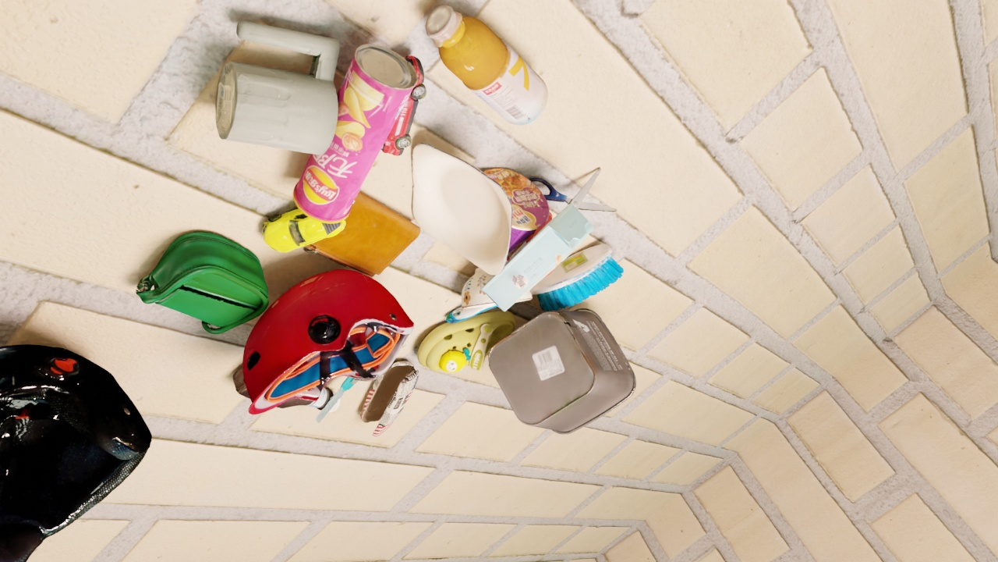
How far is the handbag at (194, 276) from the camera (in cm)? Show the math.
Opposite edges: (159, 258), (266, 309)
Actual size ≈ 14.7 cm
Apparent size = √((266 − 159)² + (309 − 258)²) = 119 px
Focal length ≈ 720 px
Depth = focal length × actual size / apparent size = 720 × 14.7 / 119 = 88.9 cm
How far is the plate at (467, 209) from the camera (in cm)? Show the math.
Opposite edges: (416, 144), (497, 274)
Actual size ≈ 19.9 cm
Apparent size = √((497 − 416)² + (274 − 144)²) = 153 px
Depth = focal length × actual size / apparent size = 720 × 19.9 / 153 = 93.6 cm
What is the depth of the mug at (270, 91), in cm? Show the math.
Opposite edges: (218, 82), (338, 103)
Actual size ≈ 12.5 cm
Apparent size = √((338 − 218)² + (103 − 82)²) = 122 px
Depth = focal length × actual size / apparent size = 720 × 12.5 / 122 = 73.8 cm
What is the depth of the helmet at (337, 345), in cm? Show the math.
Opposite edges: (243, 393), (397, 301)
Actual size ≈ 24.4 cm
Apparent size = √((397 − 243)² + (393 − 301)²) = 179 px
Depth = focal length × actual size / apparent size = 720 × 24.4 / 179 = 98.1 cm
